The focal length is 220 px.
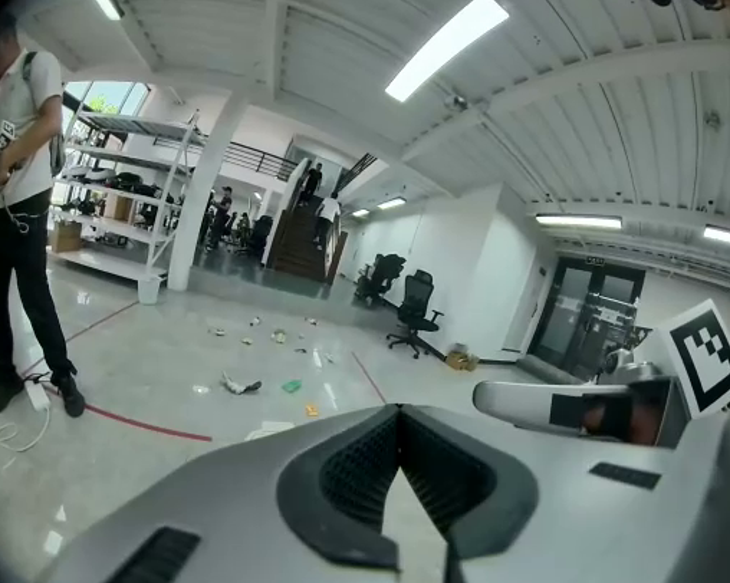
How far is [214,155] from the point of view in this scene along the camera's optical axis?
2.245m

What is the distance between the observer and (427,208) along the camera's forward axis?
162.03 inches

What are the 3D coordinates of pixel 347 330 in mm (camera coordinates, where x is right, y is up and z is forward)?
(-252, -543, 2954)

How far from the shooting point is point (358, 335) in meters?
2.906

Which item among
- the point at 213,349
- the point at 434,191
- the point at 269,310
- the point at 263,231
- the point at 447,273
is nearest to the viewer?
the point at 213,349

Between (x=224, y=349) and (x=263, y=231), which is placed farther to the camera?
(x=263, y=231)

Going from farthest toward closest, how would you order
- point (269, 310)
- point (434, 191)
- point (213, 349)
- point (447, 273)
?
point (434, 191) → point (447, 273) → point (269, 310) → point (213, 349)

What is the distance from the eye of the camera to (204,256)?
3.431 metres

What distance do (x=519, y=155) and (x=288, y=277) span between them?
4.053 meters

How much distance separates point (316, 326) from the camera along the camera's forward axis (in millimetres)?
2754

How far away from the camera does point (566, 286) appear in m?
3.332

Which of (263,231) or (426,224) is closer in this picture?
(426,224)

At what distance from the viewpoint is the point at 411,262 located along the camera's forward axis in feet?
13.722

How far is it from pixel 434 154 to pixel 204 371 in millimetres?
3429

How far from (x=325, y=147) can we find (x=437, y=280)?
726.4cm

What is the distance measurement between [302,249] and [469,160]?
4.216 meters

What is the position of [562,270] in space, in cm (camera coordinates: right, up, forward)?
(411.9, 50.6, 346.2)

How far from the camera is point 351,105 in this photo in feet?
7.582

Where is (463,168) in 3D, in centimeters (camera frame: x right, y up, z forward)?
(137.4, 181.3, 271.8)

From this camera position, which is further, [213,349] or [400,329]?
[400,329]

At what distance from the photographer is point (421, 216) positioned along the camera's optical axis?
424.1cm

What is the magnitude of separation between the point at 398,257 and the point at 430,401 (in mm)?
2655

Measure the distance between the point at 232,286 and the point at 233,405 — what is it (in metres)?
2.039
